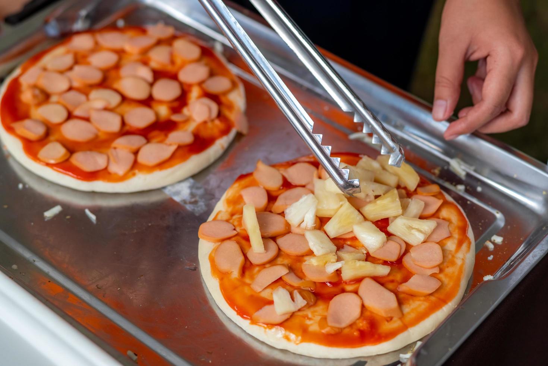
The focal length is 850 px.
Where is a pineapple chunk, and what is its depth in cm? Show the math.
Location: (362, 270)
Edge pixels: (341, 271), (389, 269)
Size in the image = √((389 - 341)² + (271 - 269)²) = 48 px
Physical size ≈ 4.1 cm
Depth = focal length × physical size / size in the image = 850 × 4.1 / 48 = 72.6 cm
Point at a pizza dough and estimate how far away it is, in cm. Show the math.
Location: (406, 307)
Edge pixels: (211, 292), (463, 290)
Size in the image = √((463 - 211)² + (292 - 290)²) = 252 px
Physical size ≈ 20.9 cm
Depth = focal length × physical size / size in the image = 850 × 20.9 / 252 = 70.5 cm
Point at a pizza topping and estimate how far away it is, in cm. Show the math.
Location: (419, 285)
Edge pixels: (397, 288), (441, 282)
Size in the image = √((441 - 397)² + (288 - 282)²) = 44 px
Physical size ≈ 3.6 cm
Depth = focal length × physical size / size in the image = 850 × 3.6 / 44 = 69.5 cm
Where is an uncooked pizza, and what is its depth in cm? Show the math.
Location: (336, 257)
Edge pixels: (200, 252), (472, 261)
Size in the image = √((472 - 200)² + (261 - 252)²) = 272 px
Physical size ≈ 23.5 cm
Depth = focal length × physical size / size in the image = 850 × 23.5 / 272 = 73.4 cm
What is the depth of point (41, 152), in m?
0.840
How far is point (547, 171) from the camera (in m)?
0.840
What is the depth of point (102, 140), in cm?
86.5
